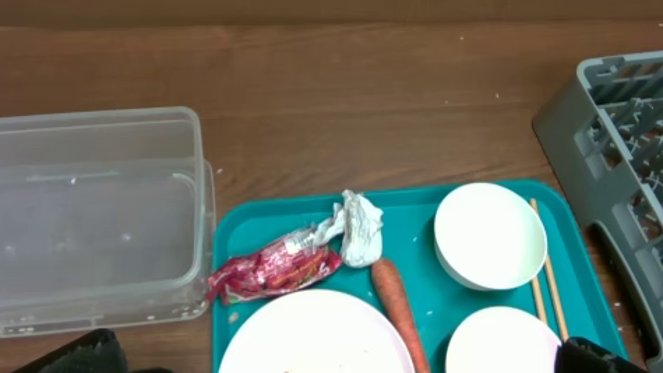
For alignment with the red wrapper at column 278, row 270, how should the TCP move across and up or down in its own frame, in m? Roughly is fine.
left: 0.06 metres; down: 0.20 metres
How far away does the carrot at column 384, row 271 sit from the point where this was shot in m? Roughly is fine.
about 0.47 metres
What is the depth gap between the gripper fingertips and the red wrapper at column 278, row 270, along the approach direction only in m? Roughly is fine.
about 0.31 metres
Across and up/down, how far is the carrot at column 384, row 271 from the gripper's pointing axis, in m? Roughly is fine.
right: 0.05 metres; down: 0.21 metres
